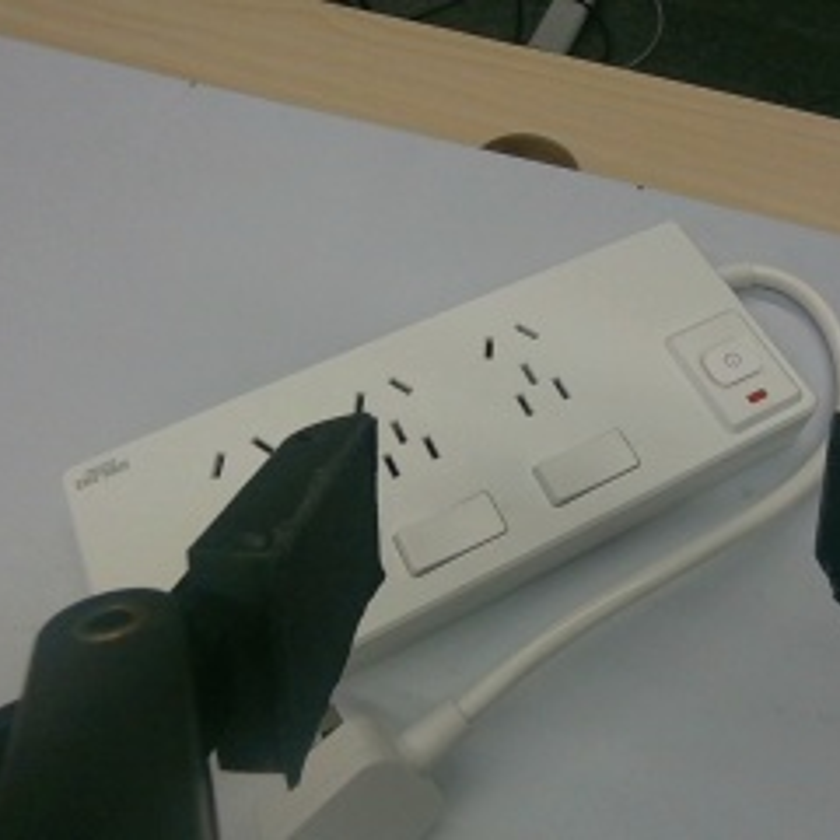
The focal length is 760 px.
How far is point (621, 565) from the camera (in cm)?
23.6
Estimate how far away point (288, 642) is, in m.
0.071
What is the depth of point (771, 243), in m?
0.298
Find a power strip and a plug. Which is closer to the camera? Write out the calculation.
Power strip: at (575, 397), depth ≈ 23.4 cm
Plug: at (365, 796), depth ≈ 17.4 cm
Depths: 17.4 < 23.4
Answer: plug
